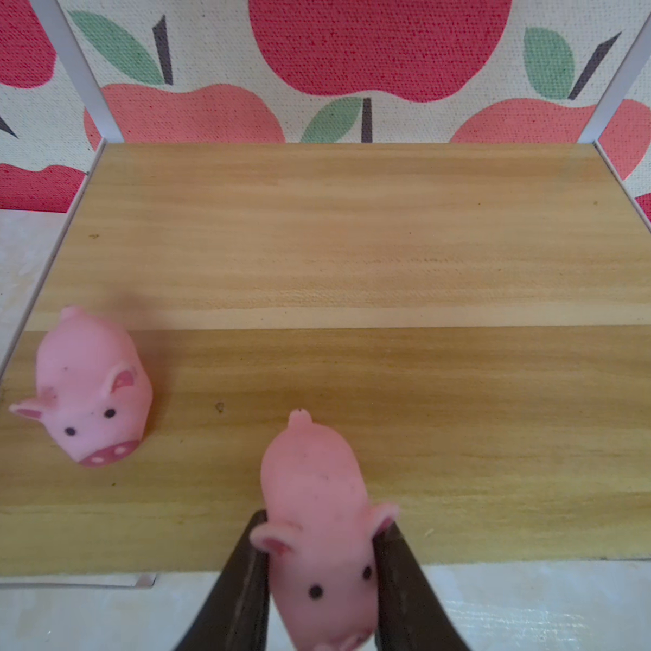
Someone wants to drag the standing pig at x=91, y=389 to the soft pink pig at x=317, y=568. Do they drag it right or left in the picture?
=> right
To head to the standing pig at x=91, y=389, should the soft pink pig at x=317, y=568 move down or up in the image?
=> up
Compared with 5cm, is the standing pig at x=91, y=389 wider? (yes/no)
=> no
